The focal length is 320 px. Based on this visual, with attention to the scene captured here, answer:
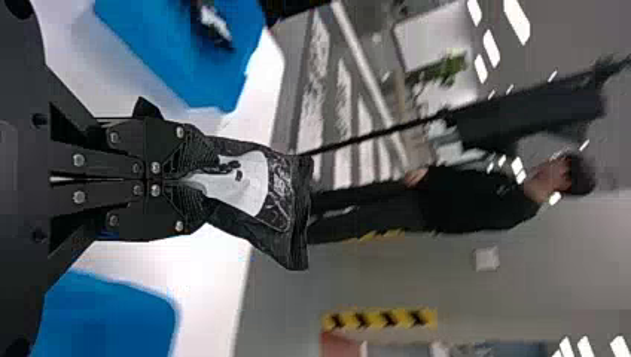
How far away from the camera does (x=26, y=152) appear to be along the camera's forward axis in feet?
0.307

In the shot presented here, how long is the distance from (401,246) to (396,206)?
59.6 centimetres

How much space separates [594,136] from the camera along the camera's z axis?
3726mm

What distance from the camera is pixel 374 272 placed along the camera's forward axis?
2.319 metres

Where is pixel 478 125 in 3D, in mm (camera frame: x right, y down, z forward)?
(898, -293, 1831)

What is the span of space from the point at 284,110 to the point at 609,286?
2.280 metres

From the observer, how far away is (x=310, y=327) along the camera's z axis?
2.159 metres

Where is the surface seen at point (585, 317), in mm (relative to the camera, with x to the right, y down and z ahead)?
(1431, 760, 1732)

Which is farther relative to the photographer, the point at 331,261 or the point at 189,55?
the point at 331,261

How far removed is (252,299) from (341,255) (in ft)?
3.181

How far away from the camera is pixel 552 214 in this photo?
2005mm

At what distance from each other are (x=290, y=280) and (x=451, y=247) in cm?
109.6

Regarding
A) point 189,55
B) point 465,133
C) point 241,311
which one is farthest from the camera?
point 465,133

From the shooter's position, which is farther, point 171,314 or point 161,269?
point 161,269

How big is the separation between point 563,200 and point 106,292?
2449 millimetres

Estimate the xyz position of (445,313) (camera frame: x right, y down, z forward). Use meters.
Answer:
(0.770, 0.838, 1.977)

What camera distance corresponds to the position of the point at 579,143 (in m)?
1.820

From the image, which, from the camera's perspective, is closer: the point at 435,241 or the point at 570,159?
the point at 570,159

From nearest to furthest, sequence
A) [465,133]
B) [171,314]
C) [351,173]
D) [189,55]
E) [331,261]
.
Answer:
1. [171,314]
2. [189,55]
3. [465,133]
4. [331,261]
5. [351,173]

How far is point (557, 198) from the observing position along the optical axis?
2.053 meters

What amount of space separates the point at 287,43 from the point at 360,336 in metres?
2.567

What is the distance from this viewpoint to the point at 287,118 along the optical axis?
2.557 m

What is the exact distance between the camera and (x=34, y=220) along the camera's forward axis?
96 mm
